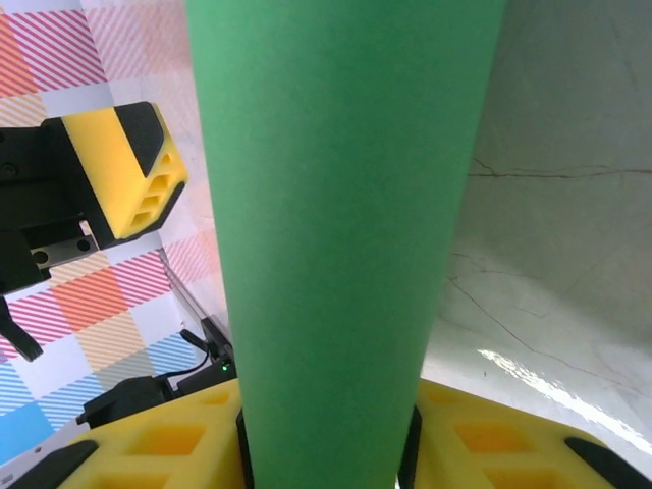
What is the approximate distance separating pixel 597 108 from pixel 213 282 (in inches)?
14.99

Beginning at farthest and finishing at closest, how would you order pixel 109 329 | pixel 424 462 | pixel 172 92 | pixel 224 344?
pixel 109 329, pixel 224 344, pixel 172 92, pixel 424 462

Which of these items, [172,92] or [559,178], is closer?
[559,178]

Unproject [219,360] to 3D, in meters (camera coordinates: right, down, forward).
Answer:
(-0.114, 0.128, 0.447)

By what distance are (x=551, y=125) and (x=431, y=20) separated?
2.43 inches

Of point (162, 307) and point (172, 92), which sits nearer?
point (172, 92)

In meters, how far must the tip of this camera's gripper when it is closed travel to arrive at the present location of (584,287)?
0.066

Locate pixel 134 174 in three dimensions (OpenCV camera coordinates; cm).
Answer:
(-7.3, -2.8, 15.6)

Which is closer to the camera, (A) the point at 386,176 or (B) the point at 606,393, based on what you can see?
(A) the point at 386,176

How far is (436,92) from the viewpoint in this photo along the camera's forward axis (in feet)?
0.140

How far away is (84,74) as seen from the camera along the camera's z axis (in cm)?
52.4

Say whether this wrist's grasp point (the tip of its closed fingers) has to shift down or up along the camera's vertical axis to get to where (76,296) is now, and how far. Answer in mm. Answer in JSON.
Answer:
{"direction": "down", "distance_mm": 43}

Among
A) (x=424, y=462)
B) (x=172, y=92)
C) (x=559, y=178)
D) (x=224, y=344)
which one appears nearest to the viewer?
(x=424, y=462)

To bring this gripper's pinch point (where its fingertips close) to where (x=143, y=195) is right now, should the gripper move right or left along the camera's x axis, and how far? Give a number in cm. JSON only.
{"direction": "left", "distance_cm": 7.3}

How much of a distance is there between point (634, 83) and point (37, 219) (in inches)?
8.22

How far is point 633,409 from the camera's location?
9.5 cm

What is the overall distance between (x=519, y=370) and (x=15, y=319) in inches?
26.56

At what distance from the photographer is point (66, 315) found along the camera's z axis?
60.8 cm

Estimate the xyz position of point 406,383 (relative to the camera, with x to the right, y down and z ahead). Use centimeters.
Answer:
(1.4, 2.2, 6.3)

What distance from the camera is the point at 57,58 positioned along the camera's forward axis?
0.504 m

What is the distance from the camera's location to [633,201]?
0.259 ft

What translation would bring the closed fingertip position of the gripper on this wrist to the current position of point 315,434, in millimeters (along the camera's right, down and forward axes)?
(-2, -5, -30)

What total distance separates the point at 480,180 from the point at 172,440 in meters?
0.094

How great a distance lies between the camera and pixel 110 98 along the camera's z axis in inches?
21.68

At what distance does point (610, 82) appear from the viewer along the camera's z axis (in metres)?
0.075

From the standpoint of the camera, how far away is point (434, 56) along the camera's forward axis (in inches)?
1.60

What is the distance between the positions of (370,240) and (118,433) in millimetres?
54
